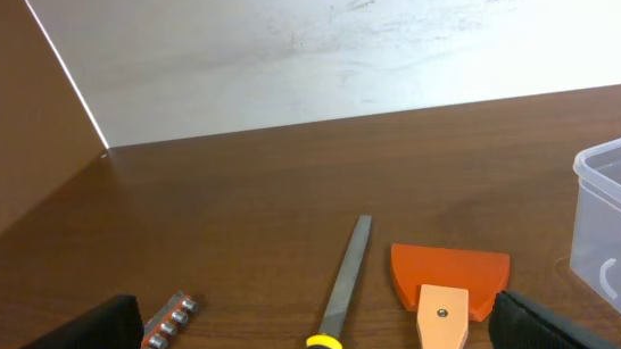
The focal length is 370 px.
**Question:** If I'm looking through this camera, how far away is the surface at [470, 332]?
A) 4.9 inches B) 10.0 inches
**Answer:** B

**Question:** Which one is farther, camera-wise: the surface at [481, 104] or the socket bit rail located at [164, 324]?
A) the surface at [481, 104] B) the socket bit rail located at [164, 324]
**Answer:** A

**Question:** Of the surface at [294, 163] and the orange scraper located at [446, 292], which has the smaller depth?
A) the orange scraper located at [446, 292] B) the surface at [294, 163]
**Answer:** A

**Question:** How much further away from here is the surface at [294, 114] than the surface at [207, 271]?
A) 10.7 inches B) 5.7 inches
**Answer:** A

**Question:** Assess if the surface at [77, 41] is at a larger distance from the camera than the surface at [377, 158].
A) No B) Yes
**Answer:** B

